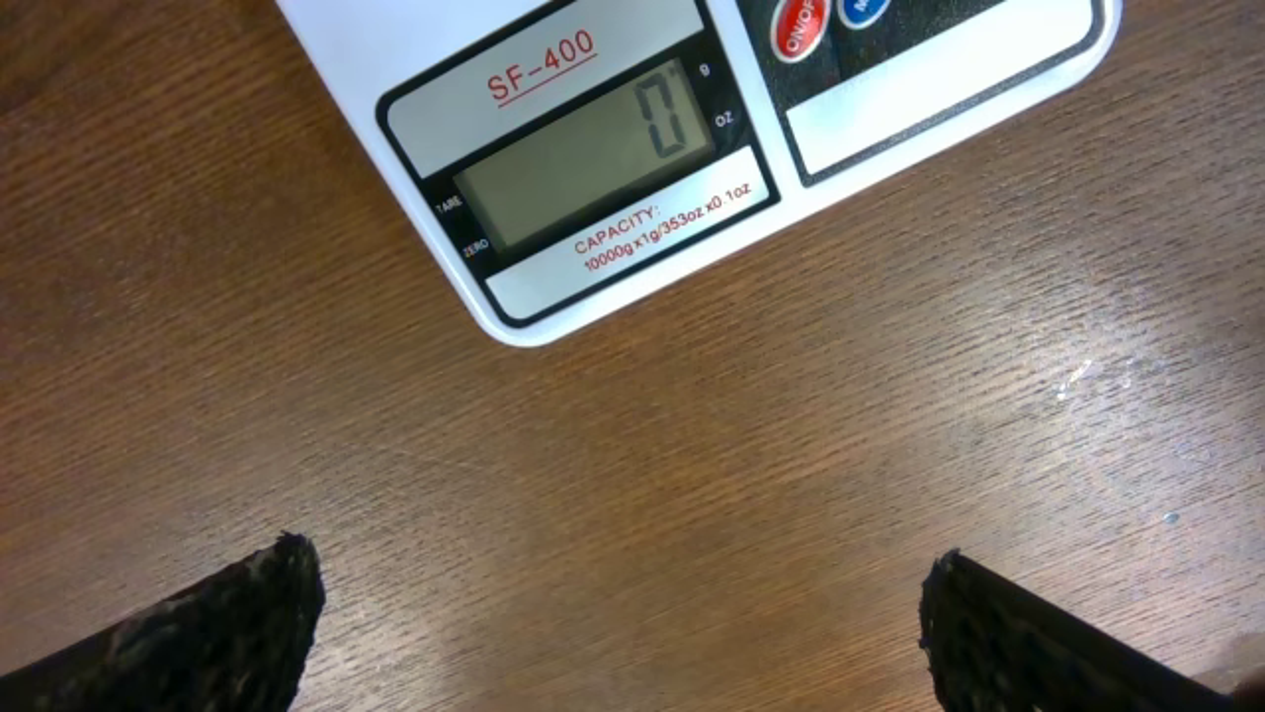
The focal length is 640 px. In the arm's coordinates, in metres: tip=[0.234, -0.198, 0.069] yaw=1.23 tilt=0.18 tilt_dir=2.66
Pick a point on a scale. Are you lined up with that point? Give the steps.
Scale: pixel (603, 137)
Going straight down, the gripper lands at: (623, 399)
Offset right in the image ≈ -0.005 m
Offset up in the image ≈ 0.066 m
Image right, in the arm's axes = (cos(yaw), sin(yaw)) = (cos(1.23), sin(1.23)) = (0.334, 0.942)
Image up, in the arm's axes = (-sin(yaw), cos(yaw)) = (-0.942, 0.334)
Move = offset right × image right + offset up × image up = -0.005 × (0.334, 0.942) + 0.066 × (-0.942, 0.334) = (-0.064, 0.017) m
Goal = tip + move = (0.234, -0.198) + (-0.064, 0.017) = (0.170, -0.181) m
Length of the move = √((-0.064)² + 0.017²) = 0.066 m
Lined up (within 0.02 m)? 0.066 ≥ 0.02, so no
